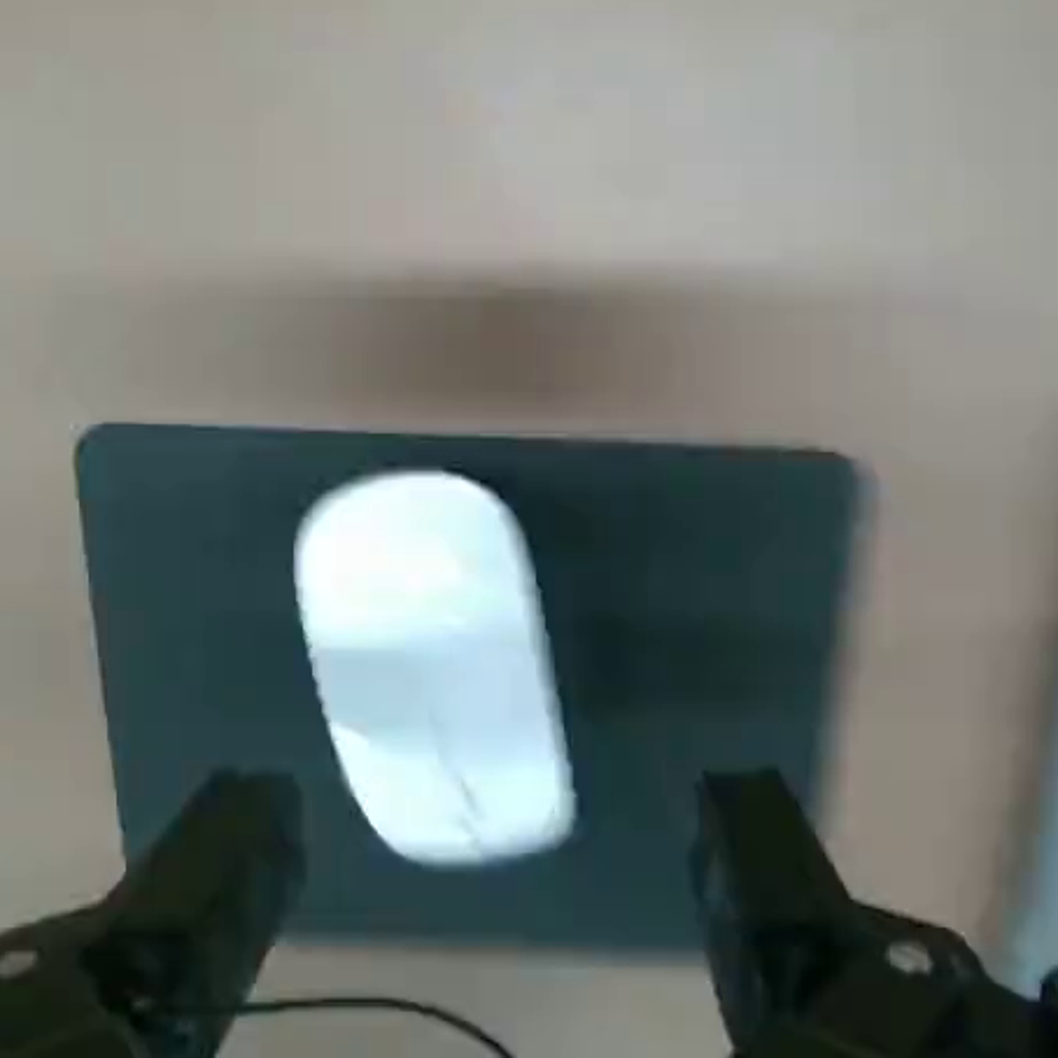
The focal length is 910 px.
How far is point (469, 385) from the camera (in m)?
0.23
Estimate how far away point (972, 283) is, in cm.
21.8
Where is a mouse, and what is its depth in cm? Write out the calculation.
Pixel: (434, 658)
Endpoints: (318, 693), (548, 644)
Span in pixels = √((548 - 318)² + (693 - 644)²) = 235 px
Physical span ≈ 5.8 cm
Distance = focal length × physical span / span in pixels = 910 × 5.8 / 235 = 22.5 cm
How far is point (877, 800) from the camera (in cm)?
26.0
